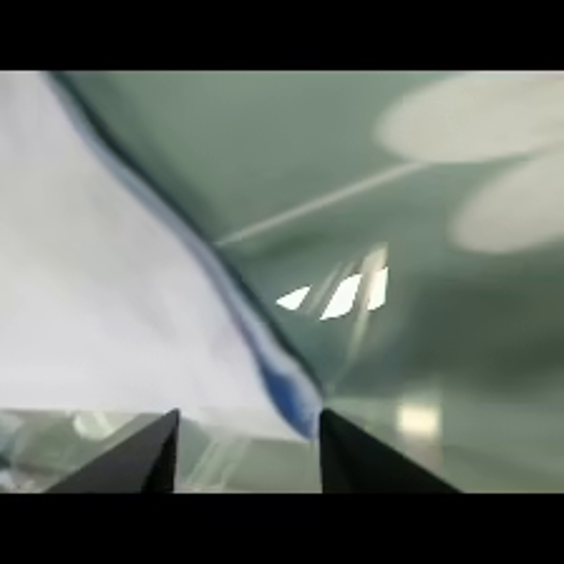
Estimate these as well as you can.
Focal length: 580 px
Relative to the camera, the spot at 295,318 sits at a depth of 15.8 cm.
Relative to the camera, the spot at 197,157 sits at a depth of 13.4 cm.
Relative to the camera, the spot at 200,147 sits at a depth of 13.1 cm.
Relative to the camera, the spot at 336,174 sits at a depth of 11.9 cm.
Relative to the camera, the spot at 507,429 sits at a depth of 14.8 cm.
Relative to the camera, the spot at 240,167 sits at a depth of 13.0 cm.
The distance between the lens and the spot at 71,157 is 15.5 cm.
